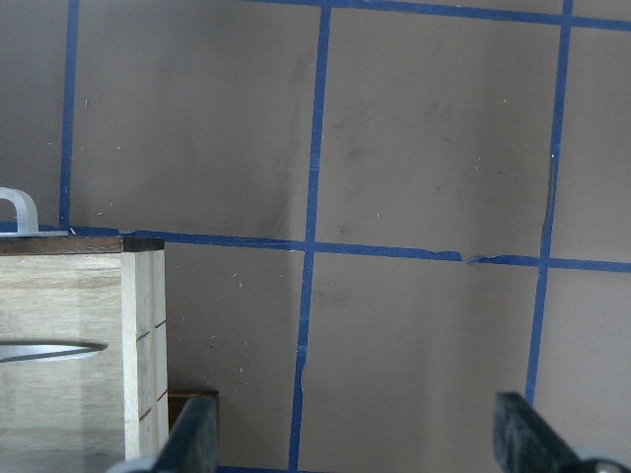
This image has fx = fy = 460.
Q: Is it a move to the right to line the TCP up with the blade at <12, 350>?
a) No
b) Yes
A: a) No
Q: Quick check: fingertips to the blade at <12, 350>, along the approach axis, how far?
a) 30 cm
b) 17 cm
A: b) 17 cm
